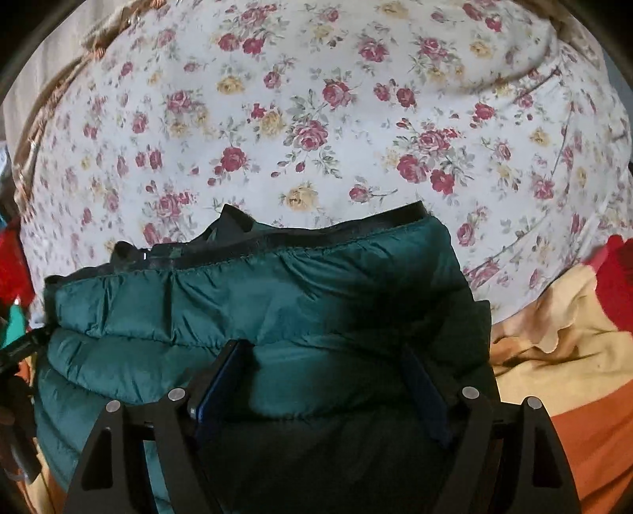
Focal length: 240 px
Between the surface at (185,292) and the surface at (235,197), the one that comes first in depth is the surface at (185,292).
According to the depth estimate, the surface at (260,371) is 10 centimeters from the camera.
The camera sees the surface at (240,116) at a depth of 18 centimeters.
